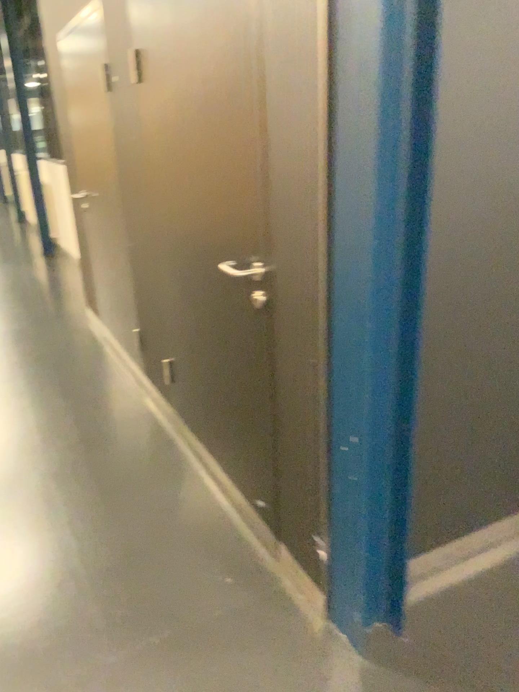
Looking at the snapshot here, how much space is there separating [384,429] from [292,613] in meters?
0.72

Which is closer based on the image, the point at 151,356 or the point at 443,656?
the point at 443,656

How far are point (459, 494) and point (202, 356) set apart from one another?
106 cm

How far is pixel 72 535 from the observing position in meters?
2.15

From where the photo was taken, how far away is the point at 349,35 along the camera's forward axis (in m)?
1.12

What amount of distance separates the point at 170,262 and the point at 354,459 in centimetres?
134

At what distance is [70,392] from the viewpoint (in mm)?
3344

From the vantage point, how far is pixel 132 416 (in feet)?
9.96

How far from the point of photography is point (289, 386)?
1650mm

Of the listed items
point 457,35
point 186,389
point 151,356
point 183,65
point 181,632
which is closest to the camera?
point 457,35

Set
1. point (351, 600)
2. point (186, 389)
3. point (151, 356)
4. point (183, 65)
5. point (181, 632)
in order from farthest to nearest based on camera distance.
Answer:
point (151, 356)
point (186, 389)
point (183, 65)
point (181, 632)
point (351, 600)

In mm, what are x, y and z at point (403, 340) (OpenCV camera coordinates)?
(362, 5, 1450)

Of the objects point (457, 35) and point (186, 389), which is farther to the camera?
point (186, 389)

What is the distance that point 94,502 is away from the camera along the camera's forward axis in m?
2.33

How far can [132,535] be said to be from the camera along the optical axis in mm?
2137

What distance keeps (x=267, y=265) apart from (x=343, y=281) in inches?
14.6

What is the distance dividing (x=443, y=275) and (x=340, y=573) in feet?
2.81

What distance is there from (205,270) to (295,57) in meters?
0.93

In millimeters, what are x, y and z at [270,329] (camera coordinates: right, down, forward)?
(35, -25, 1695)

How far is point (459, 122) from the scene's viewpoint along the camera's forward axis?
1.41 m

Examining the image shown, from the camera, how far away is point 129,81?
8.24 ft

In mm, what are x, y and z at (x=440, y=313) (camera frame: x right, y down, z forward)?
(496, -68, 1574)

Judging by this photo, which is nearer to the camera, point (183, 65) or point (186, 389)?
point (183, 65)
